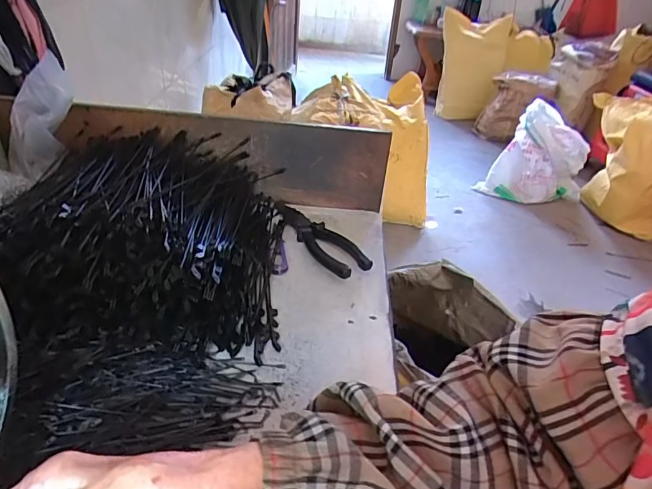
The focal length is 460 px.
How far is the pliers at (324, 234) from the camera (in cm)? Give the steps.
Edge pixels: (274, 203), (371, 268)
Physical size parallel to the image plane: about 14.0 cm
Size in the image = sqrt((371 - 274)^2 + (268 - 203)^2) = 117 px
Distance = focal length * physical size / size in the image = 460 * 14.0 / 117 = 55.0 cm
